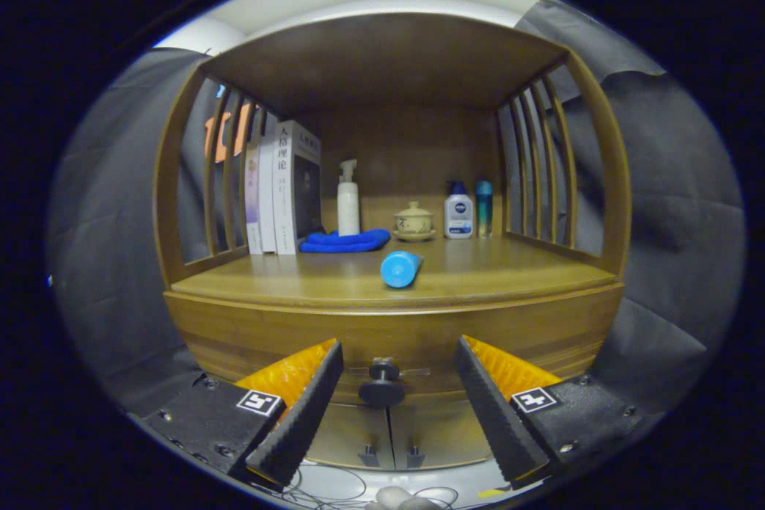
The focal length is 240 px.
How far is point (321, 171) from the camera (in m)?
0.488
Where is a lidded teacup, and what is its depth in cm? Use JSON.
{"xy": [414, 220], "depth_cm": 44.3}
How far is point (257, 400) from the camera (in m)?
0.061
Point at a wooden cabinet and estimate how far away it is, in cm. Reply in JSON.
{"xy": [392, 334], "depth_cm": 17.6}
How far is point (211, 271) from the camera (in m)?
0.250
